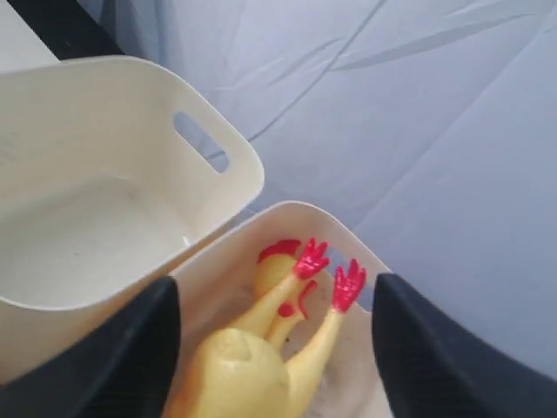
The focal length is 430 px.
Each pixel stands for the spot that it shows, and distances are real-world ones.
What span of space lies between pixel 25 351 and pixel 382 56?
420 millimetres

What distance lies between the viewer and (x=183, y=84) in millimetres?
418

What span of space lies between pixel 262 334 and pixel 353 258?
0.381ft

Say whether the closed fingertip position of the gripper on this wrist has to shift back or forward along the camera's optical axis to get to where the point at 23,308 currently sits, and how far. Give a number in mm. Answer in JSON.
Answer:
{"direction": "forward", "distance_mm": 98}

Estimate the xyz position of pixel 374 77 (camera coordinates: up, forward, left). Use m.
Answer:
(0.128, 0.485, -0.110)

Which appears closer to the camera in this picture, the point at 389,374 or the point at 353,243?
the point at 389,374

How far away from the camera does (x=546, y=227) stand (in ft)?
1.378

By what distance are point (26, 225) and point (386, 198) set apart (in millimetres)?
382

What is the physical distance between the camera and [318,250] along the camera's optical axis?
0.395 metres

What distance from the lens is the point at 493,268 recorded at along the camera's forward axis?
46.2cm

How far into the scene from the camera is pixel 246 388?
0.281 m

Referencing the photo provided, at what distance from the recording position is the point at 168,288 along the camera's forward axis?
0.348 ft

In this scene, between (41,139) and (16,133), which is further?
(41,139)

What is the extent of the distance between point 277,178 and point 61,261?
309mm

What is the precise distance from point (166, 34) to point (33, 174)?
376 mm

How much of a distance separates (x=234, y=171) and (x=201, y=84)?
30.1 cm

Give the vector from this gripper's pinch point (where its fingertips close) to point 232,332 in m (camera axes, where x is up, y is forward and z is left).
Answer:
(-0.069, 0.188, 0.031)

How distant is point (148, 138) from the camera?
447 mm

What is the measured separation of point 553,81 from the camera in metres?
0.385

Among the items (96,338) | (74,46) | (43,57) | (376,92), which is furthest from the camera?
(74,46)

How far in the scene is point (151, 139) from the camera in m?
0.448

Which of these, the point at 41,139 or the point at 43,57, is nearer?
the point at 41,139

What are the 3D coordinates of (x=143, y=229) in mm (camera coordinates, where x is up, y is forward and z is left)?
(-41, 458, 142)

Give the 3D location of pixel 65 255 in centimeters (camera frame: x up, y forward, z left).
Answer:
(-6.0, 39.8, 19.4)

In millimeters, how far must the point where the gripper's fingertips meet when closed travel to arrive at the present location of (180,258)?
177

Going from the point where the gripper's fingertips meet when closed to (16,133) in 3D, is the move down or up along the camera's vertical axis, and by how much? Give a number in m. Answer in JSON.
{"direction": "up", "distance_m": 0.077}

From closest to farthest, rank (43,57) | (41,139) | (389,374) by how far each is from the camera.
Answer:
(389,374)
(41,139)
(43,57)
